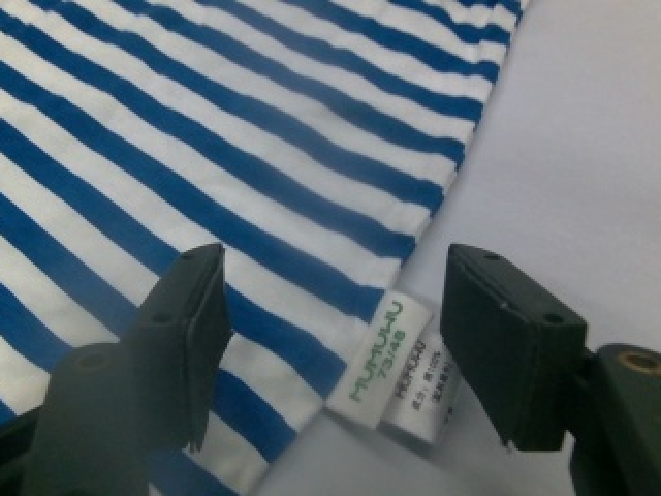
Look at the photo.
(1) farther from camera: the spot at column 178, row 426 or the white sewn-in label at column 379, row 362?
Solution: The white sewn-in label at column 379, row 362.
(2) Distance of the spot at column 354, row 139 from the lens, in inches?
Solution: Approximately 5.6 in.
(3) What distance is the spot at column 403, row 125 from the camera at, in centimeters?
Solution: Approximately 14.5 cm.
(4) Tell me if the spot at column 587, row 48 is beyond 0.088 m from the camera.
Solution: Yes.
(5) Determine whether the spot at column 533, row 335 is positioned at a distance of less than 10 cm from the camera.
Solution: Yes.
